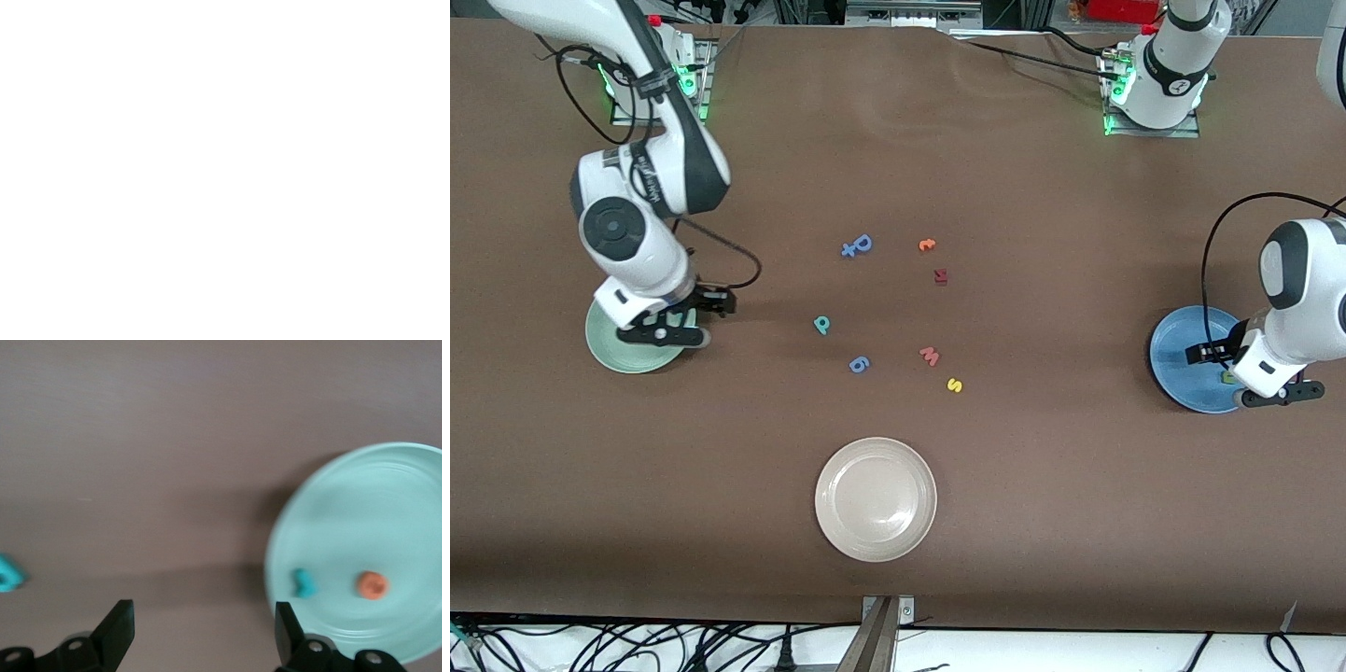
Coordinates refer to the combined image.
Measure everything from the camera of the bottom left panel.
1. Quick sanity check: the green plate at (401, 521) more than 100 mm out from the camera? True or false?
true
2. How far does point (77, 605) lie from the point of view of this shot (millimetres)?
258
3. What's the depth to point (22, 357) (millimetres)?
217
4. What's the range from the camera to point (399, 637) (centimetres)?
26.4
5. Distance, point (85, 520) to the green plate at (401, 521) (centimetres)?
27.3
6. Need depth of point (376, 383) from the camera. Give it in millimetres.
229
